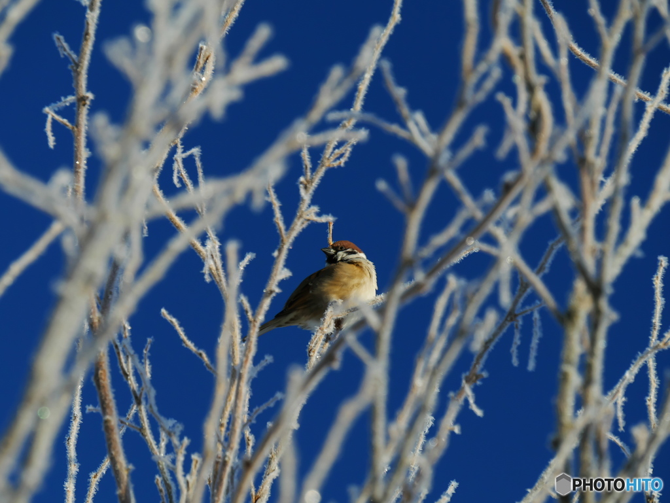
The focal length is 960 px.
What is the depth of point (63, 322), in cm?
36.1
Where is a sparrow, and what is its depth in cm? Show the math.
Pixel: (329, 288)
Edges: (259, 335), (368, 260)
Apparent span = √((368 - 259)² + (335 - 260)²) = 132 px
True span ≈ 11.5 cm
Depth = focal length × true span / apparent span = 960 × 11.5 / 132 = 83.6 cm
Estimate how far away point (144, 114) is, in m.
0.363
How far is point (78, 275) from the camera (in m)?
0.361
